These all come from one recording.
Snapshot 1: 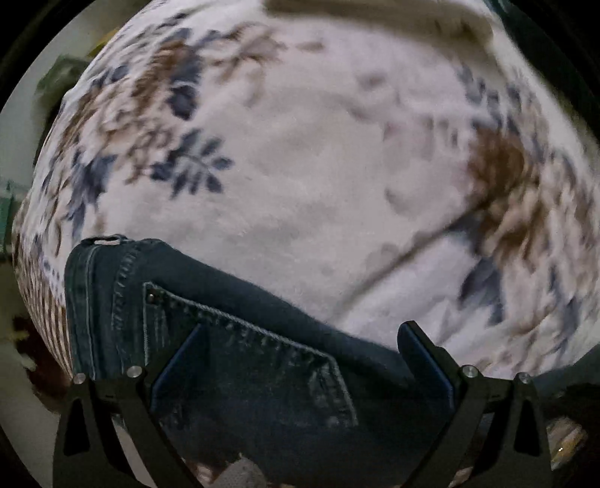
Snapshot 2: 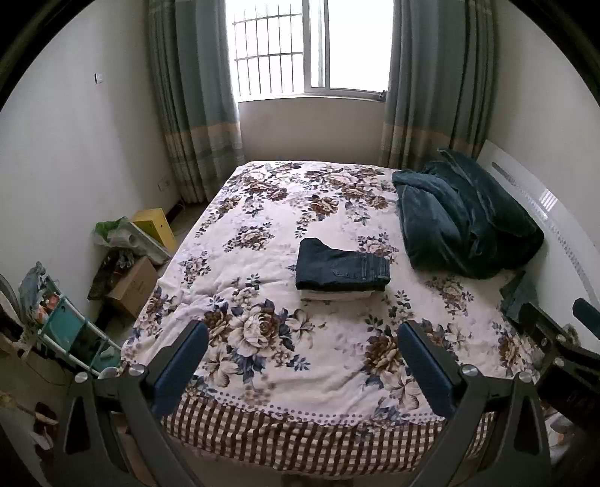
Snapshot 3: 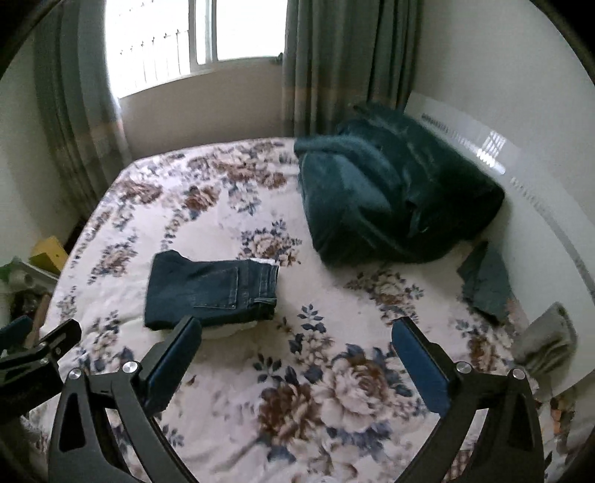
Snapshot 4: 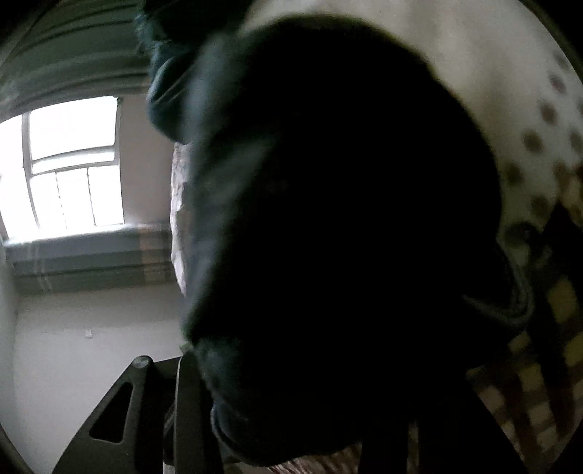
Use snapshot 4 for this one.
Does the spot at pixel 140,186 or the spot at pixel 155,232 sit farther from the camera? the spot at pixel 155,232
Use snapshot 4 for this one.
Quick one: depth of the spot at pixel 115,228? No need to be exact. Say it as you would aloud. one hundred forty-eight centimetres
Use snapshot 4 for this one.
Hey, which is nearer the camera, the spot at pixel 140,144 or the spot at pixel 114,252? the spot at pixel 140,144
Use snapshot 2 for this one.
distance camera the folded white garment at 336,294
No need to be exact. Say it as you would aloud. seventy-six centimetres
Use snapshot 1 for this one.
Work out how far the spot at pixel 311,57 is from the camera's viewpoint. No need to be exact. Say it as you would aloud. fourteen centimetres
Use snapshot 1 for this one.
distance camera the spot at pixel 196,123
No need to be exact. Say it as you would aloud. eighteen centimetres
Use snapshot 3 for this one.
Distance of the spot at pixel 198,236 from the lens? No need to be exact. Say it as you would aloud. sixty-two centimetres
